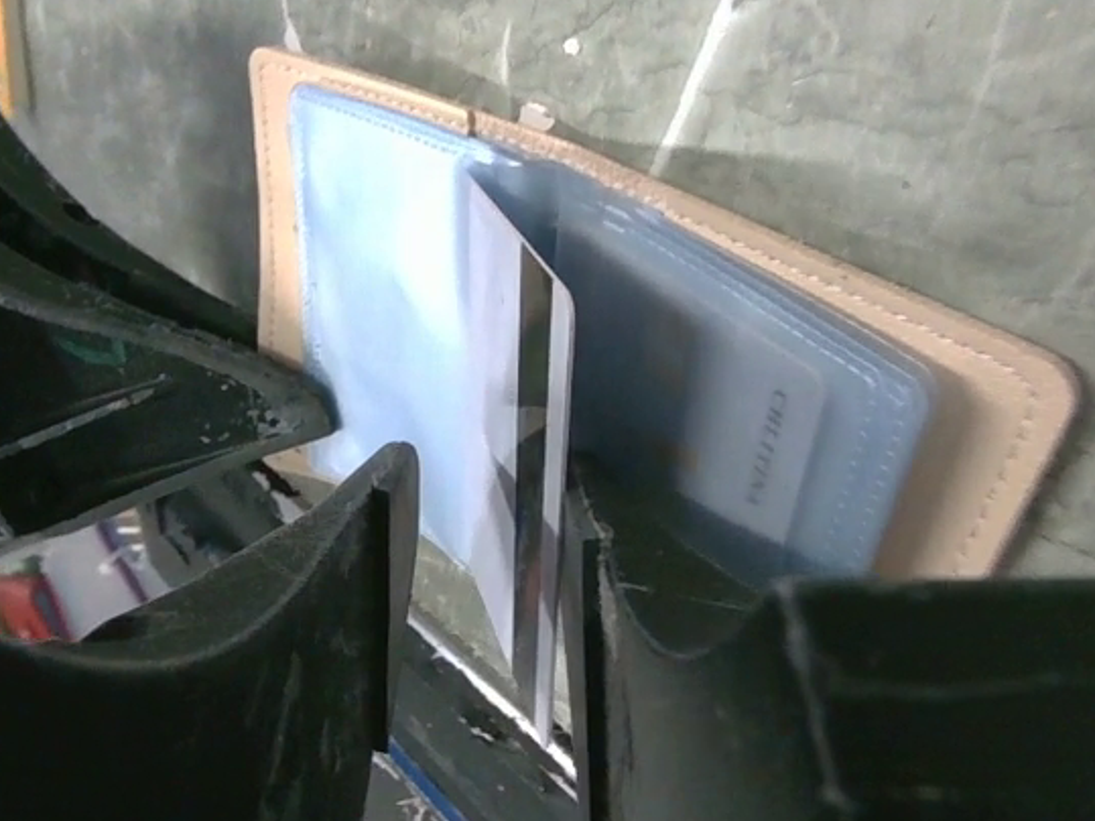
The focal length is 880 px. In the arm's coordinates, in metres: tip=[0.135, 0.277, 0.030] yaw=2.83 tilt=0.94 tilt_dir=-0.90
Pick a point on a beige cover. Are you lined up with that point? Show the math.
Beige cover: pixel (1004, 383)
Spot straight below the gripper: (493, 465)
Offset right in the image ≈ 0.069 m
Offset up in the image ≈ 0.033 m
Image right, in the arm's axes = (cos(yaw), sin(yaw)) = (cos(2.83), sin(2.83)) = (-0.952, 0.307)
Image up, in the arm's axes = (-sin(yaw), cos(yaw)) = (-0.307, -0.952)
Move = offset right · image right + offset up · image up = 0.069 · (-0.952, 0.307) + 0.033 · (-0.307, -0.952) = (-0.076, -0.010) m
New position = tip + move = (0.135, 0.277) + (-0.076, -0.010) = (0.059, 0.267) m
Distance to move = √((-0.076)² + (-0.010)²) = 0.077 m
Lined up (within 0.02 m)? 0.077 ≥ 0.02, so no
